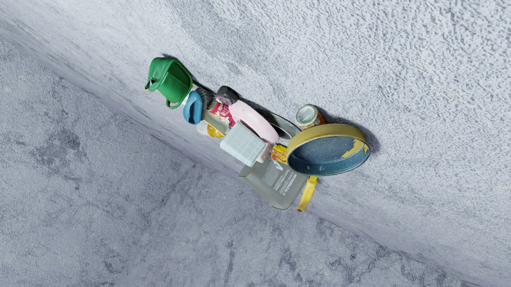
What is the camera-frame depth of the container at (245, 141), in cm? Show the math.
Opposite edges: (227, 132), (258, 155)
Physical span across the view ~ 11.4 cm
Span in pixels = sqrt((258 - 227)**2 + (155 - 132)**2) = 39 px
Focal length ~ 370 px
Depth = focal length * physical span / span in pixels = 370 * 11.4 / 39 = 108.2 cm
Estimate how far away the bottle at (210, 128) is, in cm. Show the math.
Opposite edges: (198, 123), (220, 137)
Physical span across the view ~ 10.7 cm
Span in pixels = sqrt((220 - 198)**2 + (137 - 123)**2) = 26 px
Depth = focal length * physical span / span in pixels = 370 * 10.7 / 26 = 152.3 cm
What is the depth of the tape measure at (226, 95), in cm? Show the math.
Opposite edges: (218, 89), (235, 102)
Physical span across the view ~ 6.1 cm
Span in pixels = sqrt((235 - 218)**2 + (102 - 89)**2) = 21 px
Depth = focal length * physical span / span in pixels = 370 * 6.1 / 21 = 107.5 cm
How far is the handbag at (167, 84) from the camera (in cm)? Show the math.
Opposite edges: (151, 62), (188, 93)
Physical span across the view ~ 13.8 cm
Span in pixels = sqrt((188 - 151)**2 + (93 - 62)**2) = 48 px
Depth = focal length * physical span / span in pixels = 370 * 13.8 / 48 = 106.4 cm
